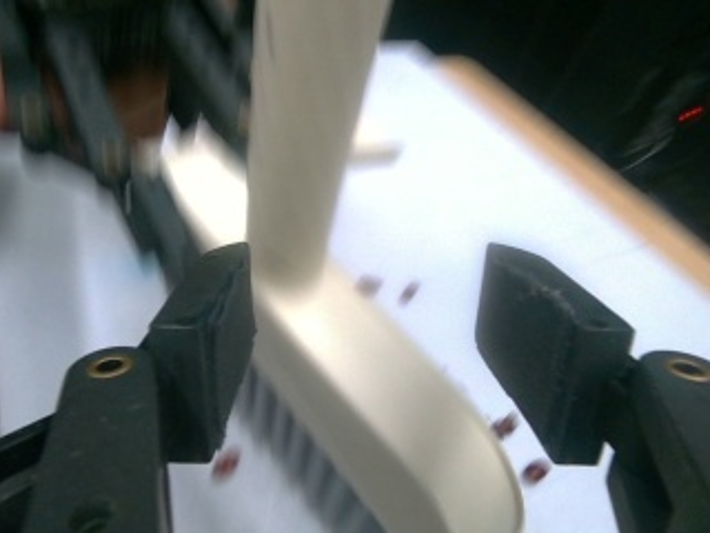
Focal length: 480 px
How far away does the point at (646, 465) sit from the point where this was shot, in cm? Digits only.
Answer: 6.7
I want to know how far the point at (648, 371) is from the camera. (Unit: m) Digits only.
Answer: 0.068
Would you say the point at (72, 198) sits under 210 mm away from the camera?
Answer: no
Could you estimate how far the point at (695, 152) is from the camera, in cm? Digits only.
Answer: 170.1
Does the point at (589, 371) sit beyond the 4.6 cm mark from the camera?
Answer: yes
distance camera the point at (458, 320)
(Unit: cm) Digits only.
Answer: 33.0
